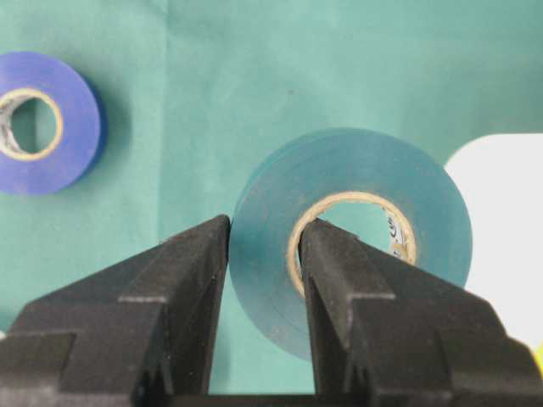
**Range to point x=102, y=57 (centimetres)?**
28.6 centimetres

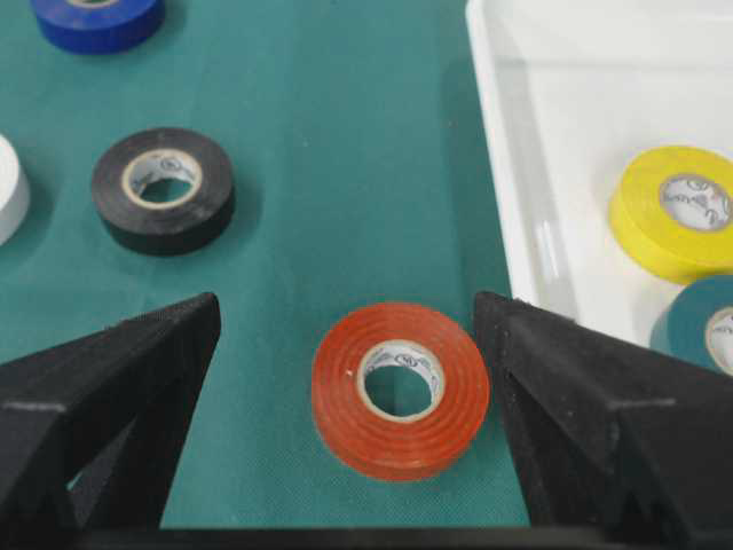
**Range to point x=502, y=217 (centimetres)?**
32.2 centimetres

